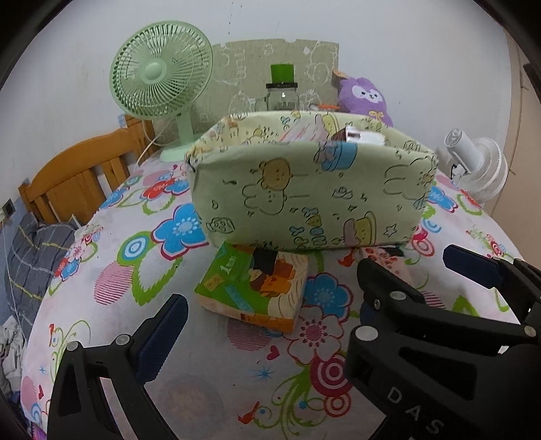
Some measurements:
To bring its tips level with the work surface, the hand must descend 2.3 centimeters.
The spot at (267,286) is 2.1 centimeters above the work surface.
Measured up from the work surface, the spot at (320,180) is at 7.2 centimeters.
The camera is 13.6 centimeters above the work surface.
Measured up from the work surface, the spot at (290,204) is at 5.4 centimeters.
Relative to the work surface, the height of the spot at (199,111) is 8.2 centimeters.
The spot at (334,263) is 0.0 centimeters above the work surface.
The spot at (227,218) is 4.7 centimeters above the work surface.
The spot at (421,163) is 8.9 centimeters above the work surface.
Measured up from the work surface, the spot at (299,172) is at 7.9 centimeters.
